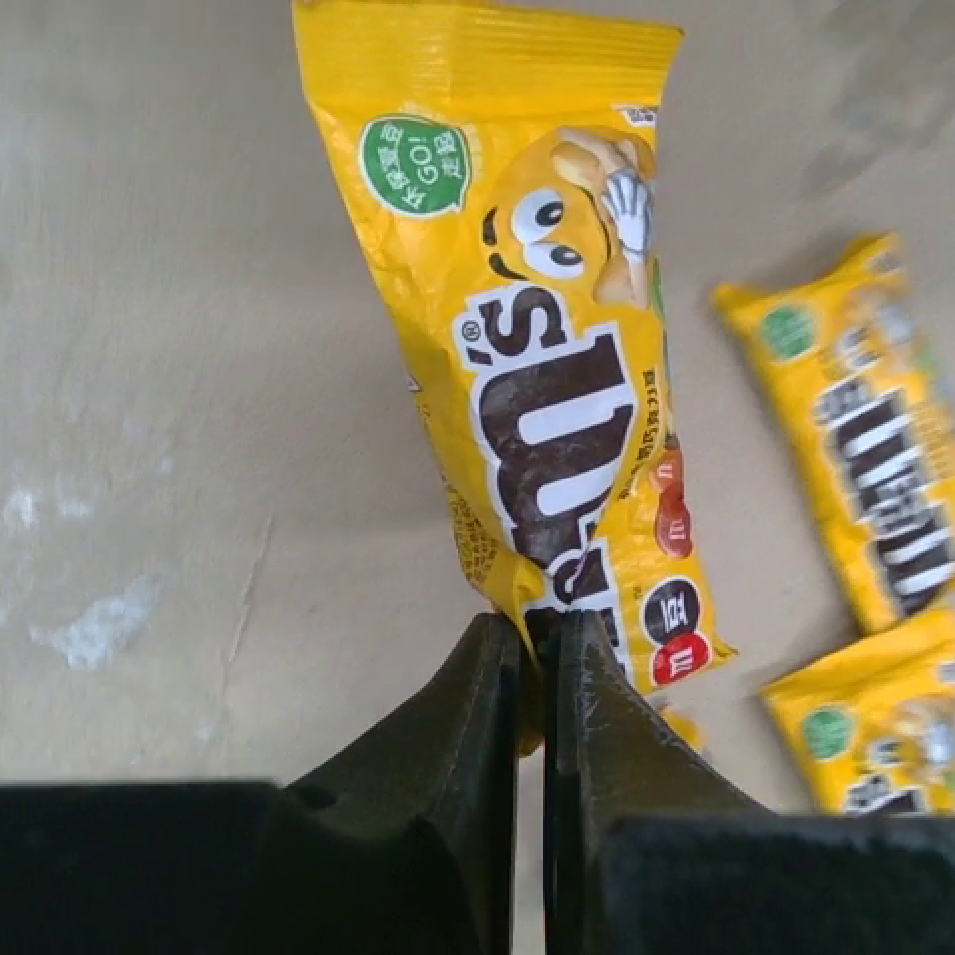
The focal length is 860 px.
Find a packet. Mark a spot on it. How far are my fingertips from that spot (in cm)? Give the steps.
Where the fingertips would meet: at (542, 630), depth ~ 14.8 cm
Packet: at (836, 347), depth ~ 24.9 cm
Ahead = object depth - fingertip depth = 24.9 - 14.8 = 10.1 cm
Right of the fingertips ~ 8.0 cm
Down from the fingertips ~ -6.5 cm
Distance = sqrt(ahead**2 + right**2 + down**2) = sqrt(10.1**2 + 8.0**2 + (-6.5)**2) = 14.4 cm
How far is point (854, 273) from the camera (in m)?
0.26
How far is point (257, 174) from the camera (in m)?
0.21
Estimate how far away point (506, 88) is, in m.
0.12
